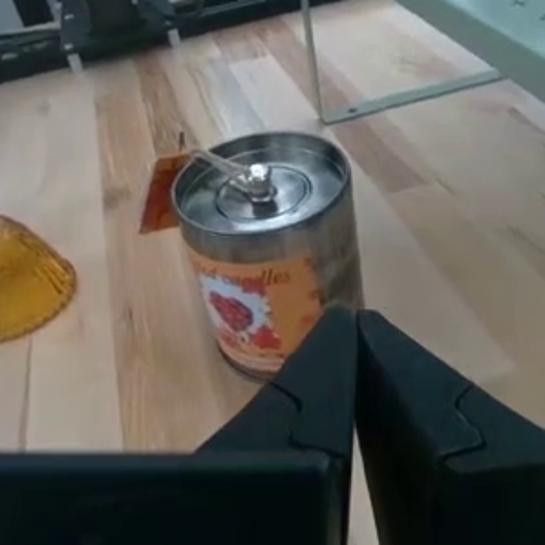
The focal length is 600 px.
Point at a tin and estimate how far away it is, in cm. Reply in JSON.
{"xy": [266, 218], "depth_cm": 22.6}
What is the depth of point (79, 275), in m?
0.355
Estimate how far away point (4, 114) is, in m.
0.560
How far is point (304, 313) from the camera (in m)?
0.246
